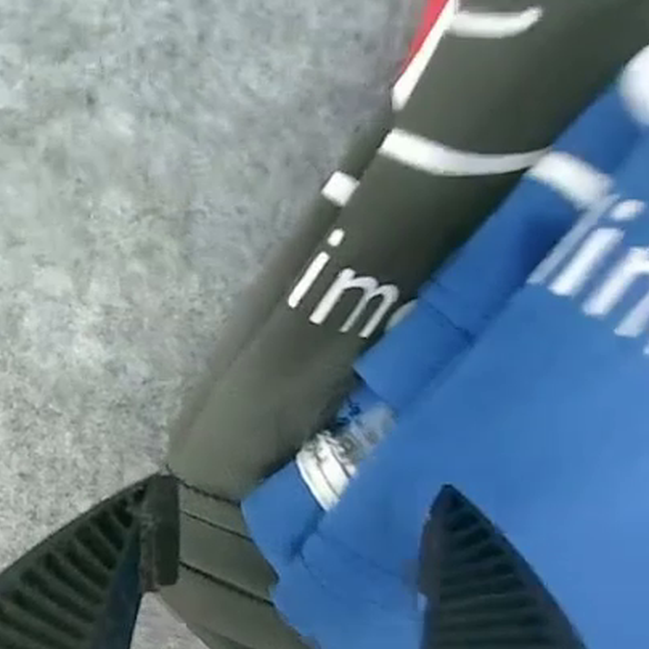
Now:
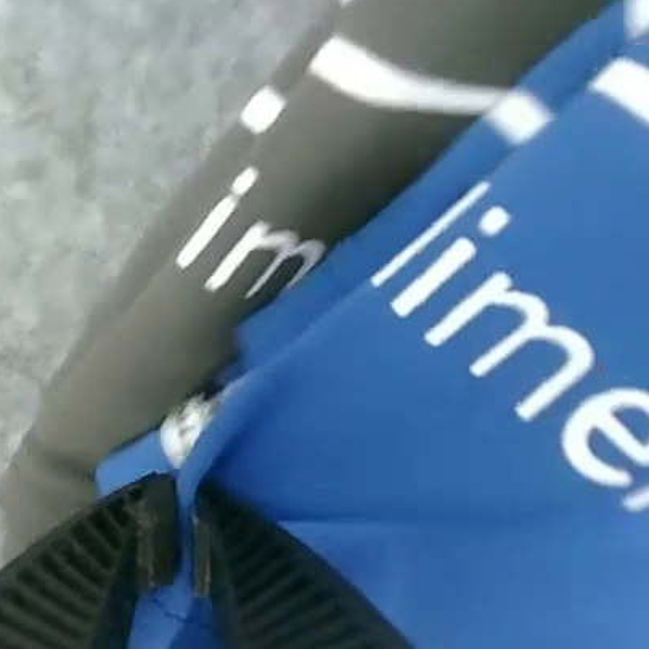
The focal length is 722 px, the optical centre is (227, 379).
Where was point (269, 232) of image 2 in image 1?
[354, 277]
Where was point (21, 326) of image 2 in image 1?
[135, 378]
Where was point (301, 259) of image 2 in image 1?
[382, 297]
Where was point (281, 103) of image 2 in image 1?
[355, 183]
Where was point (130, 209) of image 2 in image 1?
[225, 274]
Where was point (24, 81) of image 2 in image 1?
[140, 184]
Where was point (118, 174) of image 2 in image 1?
[214, 248]
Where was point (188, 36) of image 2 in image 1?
[266, 139]
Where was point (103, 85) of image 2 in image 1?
[201, 182]
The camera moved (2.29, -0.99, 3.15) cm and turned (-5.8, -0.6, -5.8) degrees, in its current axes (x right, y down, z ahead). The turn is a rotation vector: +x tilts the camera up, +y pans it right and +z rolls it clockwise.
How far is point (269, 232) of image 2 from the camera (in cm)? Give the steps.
Same point in image 1: (354, 277)
Lens distortion: small
Without the rotation = (354, 277) rotated by (5.8, 0.6, 5.8) degrees = (378, 215)
Disparity in x = 378 − 269 = 109 px
Pixels from centre = 378 − 227 = 151 px
Depth = (focal length × move right − pixels from centre × move ahead) ÷ disparity = (722 × 2.29 − 151 × 3.15) ÷ 109 = (1653.38 − 475.65) ÷ 109 = 1177.73 ÷ 109 = 10.8 cm
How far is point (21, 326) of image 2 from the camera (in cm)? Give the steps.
Same point in image 1: (135, 378)
Lens distortion: small
Without the rotation = (135, 378) rotated by (5.8, 0.6, 5.8) degrees = (146, 296)
Disparity in x = 146 − 21 = 125 px
Pixels from centre = 146 − 227 = -81 px
Depth = (focal length × move right − pixels from centre × move ahead) ÷ disparity = (722 × 2.29 − (-81) × 3.15) ÷ 125 = (1653.38 − (-255.15)) ÷ 125 = 1908.53 ÷ 125 = 15.3 cm
